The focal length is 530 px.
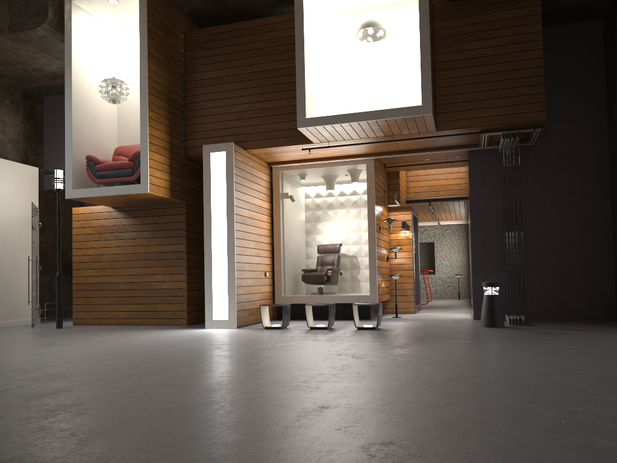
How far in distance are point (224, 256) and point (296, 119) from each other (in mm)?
2620

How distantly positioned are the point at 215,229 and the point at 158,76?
2.73 m

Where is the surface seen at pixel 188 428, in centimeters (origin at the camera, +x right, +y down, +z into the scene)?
(-64, 90, 283)

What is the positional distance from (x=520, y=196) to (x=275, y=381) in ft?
18.9

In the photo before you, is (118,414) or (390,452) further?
(118,414)

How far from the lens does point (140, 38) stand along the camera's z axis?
28.4 feet

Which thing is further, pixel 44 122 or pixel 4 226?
pixel 44 122

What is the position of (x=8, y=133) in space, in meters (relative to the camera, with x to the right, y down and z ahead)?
(-6.32, -2.63, 11.25)

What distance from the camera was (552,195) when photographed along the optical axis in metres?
9.18

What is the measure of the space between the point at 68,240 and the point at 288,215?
571 cm

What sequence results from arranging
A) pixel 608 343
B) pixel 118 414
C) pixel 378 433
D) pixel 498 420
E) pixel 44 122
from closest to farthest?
1. pixel 378 433
2. pixel 498 420
3. pixel 118 414
4. pixel 608 343
5. pixel 44 122

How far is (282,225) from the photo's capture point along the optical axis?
34.5 ft

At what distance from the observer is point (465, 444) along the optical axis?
245 centimetres

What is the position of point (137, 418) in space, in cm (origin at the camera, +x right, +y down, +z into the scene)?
(-99, 92, 307)

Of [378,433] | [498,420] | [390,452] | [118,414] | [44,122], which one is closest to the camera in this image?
[390,452]

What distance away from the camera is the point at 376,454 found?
2.35 meters

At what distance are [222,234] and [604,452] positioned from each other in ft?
23.6

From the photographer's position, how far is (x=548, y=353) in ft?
17.1

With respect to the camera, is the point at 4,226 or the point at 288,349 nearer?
the point at 288,349

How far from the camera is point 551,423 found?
109 inches

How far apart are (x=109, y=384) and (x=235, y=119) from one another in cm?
629

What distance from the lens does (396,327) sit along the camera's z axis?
332 inches

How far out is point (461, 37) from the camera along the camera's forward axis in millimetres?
8330
